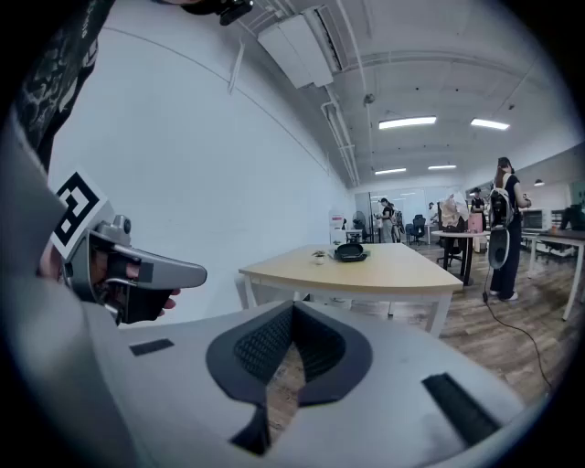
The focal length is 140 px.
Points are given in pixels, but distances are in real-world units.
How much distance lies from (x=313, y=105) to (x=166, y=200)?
3.05 m

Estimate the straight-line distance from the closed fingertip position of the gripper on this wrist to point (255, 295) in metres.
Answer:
0.76

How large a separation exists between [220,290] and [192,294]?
166mm

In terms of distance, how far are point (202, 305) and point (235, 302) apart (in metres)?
0.22

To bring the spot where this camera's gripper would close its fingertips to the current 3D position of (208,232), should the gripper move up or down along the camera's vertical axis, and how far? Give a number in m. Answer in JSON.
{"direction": "up", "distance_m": 0.041}

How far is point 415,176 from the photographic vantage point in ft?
13.62

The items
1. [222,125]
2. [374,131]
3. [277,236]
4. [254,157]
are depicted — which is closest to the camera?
[222,125]

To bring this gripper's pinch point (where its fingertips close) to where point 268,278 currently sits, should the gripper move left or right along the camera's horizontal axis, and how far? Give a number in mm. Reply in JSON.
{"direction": "left", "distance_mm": 115}

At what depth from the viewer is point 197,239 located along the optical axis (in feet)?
2.03

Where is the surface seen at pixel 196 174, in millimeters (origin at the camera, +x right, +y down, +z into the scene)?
(-514, -299, 612)

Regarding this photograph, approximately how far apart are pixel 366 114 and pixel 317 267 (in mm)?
3975

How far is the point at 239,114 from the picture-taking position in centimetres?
86.3

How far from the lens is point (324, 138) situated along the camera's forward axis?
3.23 metres

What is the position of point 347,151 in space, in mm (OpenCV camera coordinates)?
(1456, -2103, 3214)

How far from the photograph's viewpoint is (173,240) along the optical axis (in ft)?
1.67

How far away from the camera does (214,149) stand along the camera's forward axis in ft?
2.30

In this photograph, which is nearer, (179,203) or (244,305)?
(179,203)

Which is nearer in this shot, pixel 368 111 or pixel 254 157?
pixel 254 157

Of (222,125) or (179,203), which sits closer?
(179,203)

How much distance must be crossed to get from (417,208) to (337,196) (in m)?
3.48

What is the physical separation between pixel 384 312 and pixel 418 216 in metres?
4.75

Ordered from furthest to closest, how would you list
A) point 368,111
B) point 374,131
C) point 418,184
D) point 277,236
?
point 418,184 → point 374,131 → point 368,111 → point 277,236

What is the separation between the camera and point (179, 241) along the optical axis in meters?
0.54

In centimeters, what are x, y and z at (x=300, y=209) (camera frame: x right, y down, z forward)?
(8.9, -25.0, 164.8)

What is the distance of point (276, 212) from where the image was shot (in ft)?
4.02

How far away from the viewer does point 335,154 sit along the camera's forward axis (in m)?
4.08

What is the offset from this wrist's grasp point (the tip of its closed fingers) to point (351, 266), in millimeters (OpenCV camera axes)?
(309, 133, 559)
